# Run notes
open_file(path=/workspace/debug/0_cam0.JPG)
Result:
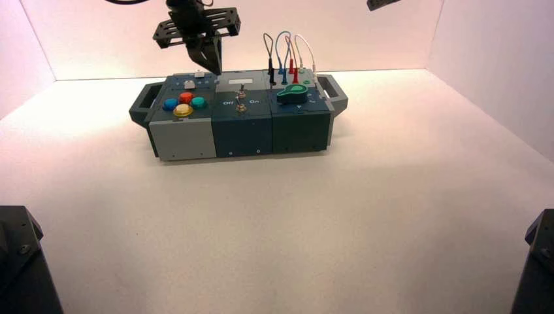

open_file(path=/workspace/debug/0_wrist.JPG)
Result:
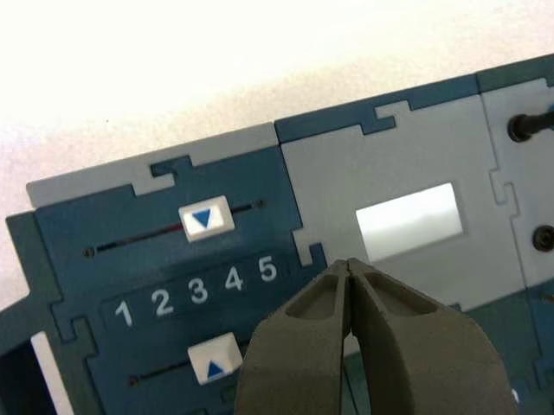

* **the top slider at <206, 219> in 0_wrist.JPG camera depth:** 143 millimeters
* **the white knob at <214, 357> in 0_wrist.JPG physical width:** 19 millimeters
